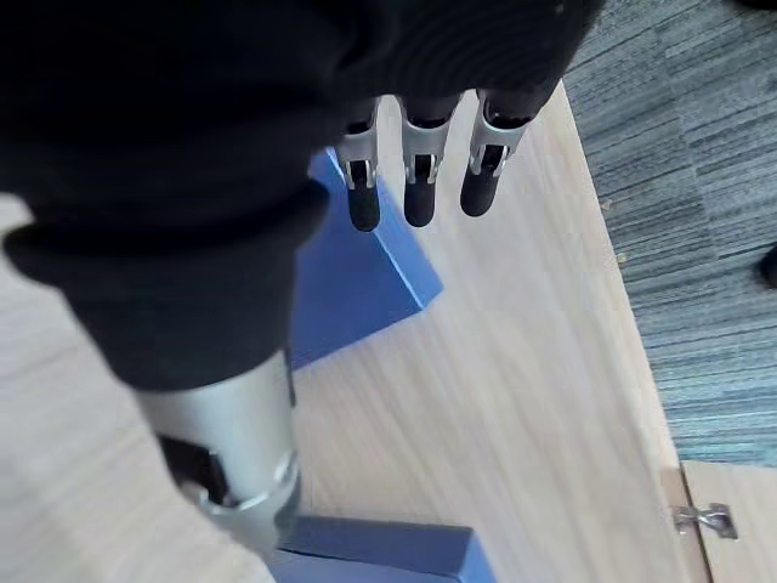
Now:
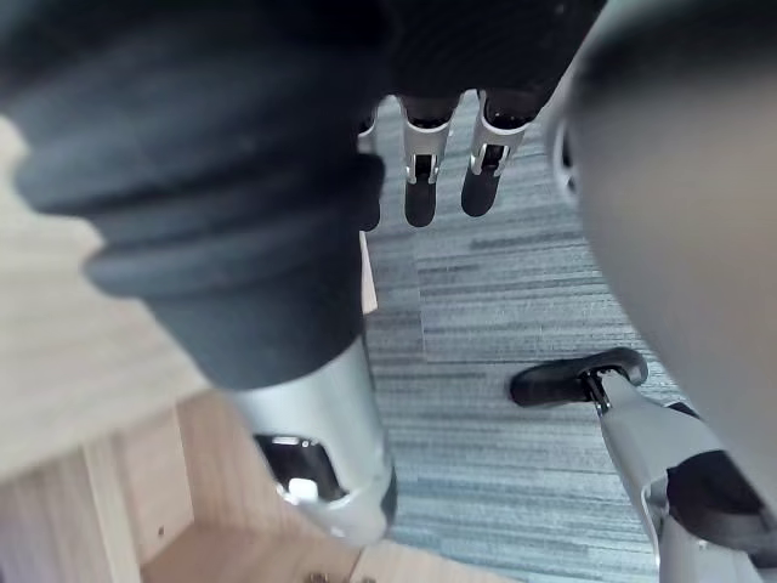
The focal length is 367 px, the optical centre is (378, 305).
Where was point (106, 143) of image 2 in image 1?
moved
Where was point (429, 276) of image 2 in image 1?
[707, 147]
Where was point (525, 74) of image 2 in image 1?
on the gripper
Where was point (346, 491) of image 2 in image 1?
moved
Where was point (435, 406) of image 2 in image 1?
[739, 305]
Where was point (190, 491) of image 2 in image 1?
hidden
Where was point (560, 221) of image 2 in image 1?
out of view
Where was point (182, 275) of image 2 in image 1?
moved
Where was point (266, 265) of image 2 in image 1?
on the gripper
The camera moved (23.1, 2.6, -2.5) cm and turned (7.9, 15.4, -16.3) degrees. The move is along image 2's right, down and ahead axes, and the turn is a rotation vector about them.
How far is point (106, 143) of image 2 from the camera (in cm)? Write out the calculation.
Same point in image 1: it moved, so can't triangulate
Depth by eye: about 4.0 cm
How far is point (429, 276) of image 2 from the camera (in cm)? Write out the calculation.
Same point in image 1: (707, 147)
Lens distortion: small
Corrected for the turn = (707, 147) rotated by (-7.9, -15.4, 16.3) degrees = (572, 291)
Disparity in x = 572 - 429 = 143 px
Pixels from centre = 572 - 378 = 194 px
Depth = (focal length * move right - pixels from centre * move ahead) / disparity = (367 * 23.1 - 194 * (-2.5)) / 143 = (8477.7 - (-485)) / 143 = 8962.7 / 143 = 62.7 cm
